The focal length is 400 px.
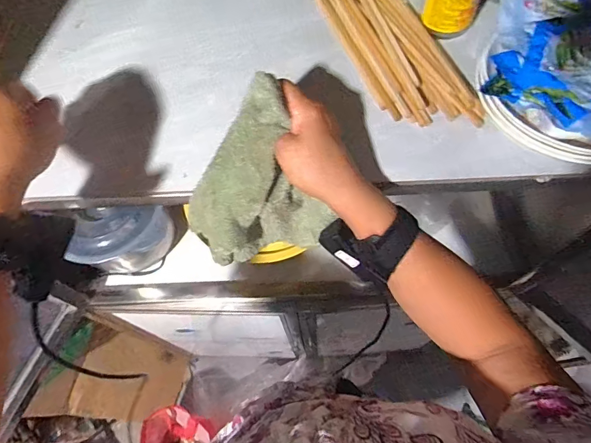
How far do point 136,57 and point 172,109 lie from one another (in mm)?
100

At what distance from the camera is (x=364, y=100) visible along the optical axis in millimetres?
440

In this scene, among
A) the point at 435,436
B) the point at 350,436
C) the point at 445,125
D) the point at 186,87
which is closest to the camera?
the point at 435,436

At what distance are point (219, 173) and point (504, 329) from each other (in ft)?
0.964

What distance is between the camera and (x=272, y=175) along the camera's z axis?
37.4cm

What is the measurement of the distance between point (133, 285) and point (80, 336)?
403 mm

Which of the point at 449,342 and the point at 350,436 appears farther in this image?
the point at 449,342

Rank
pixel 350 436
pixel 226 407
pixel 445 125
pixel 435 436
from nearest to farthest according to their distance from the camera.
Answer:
pixel 435 436 < pixel 350 436 < pixel 445 125 < pixel 226 407

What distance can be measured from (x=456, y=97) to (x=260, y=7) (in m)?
0.278

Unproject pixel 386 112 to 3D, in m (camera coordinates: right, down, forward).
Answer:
(0.098, -0.118, 0.430)

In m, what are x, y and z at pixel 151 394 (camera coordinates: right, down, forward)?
(-0.479, 0.577, 1.335)

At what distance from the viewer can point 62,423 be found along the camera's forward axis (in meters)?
1.295

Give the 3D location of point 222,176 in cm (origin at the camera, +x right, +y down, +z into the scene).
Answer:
(-6.7, -4.2, 37.1)

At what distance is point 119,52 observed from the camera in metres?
0.493

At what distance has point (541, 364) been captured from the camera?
33.7 cm

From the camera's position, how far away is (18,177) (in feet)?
0.976

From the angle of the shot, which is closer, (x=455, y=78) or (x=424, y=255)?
(x=424, y=255)

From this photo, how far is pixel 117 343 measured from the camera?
1271mm

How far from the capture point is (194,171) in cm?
41.2

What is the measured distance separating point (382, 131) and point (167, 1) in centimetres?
34.5

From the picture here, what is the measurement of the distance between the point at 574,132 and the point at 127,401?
55.89 inches

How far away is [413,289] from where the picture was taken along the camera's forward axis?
0.385m

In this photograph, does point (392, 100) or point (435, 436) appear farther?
point (392, 100)
